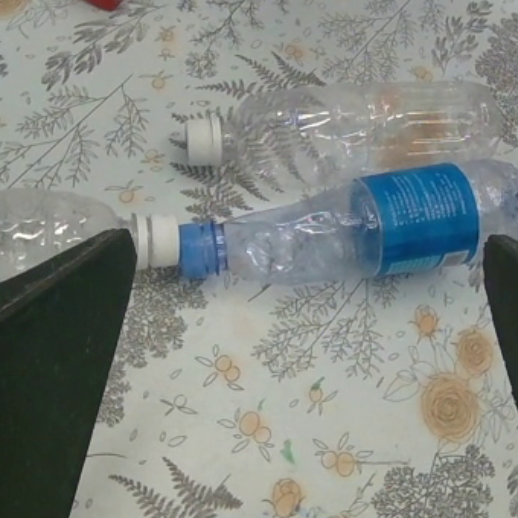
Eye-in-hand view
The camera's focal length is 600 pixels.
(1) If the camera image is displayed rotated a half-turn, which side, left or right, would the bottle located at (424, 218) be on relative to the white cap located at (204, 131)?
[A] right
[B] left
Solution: B
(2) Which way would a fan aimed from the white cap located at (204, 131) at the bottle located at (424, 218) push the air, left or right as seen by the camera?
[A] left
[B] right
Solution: B
